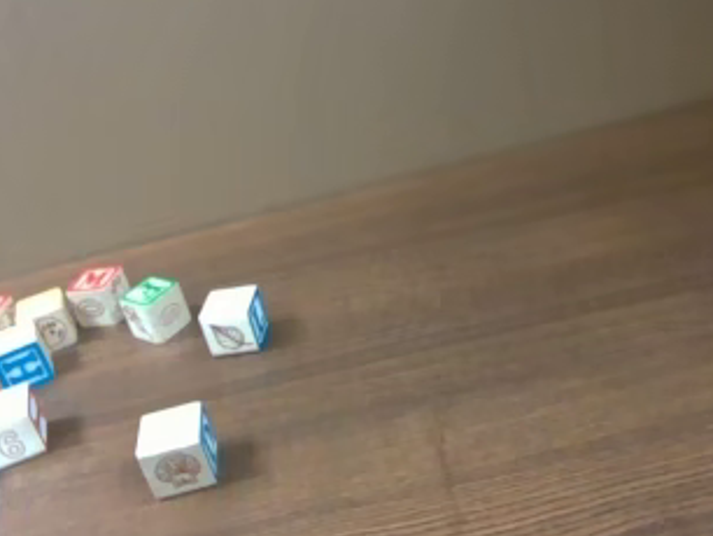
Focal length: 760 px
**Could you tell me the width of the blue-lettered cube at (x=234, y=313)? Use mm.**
38 mm.

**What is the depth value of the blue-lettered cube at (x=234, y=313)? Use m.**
0.44 m.

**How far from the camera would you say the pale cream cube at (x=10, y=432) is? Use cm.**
40 cm.

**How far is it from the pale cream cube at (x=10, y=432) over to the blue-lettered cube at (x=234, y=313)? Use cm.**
13 cm.

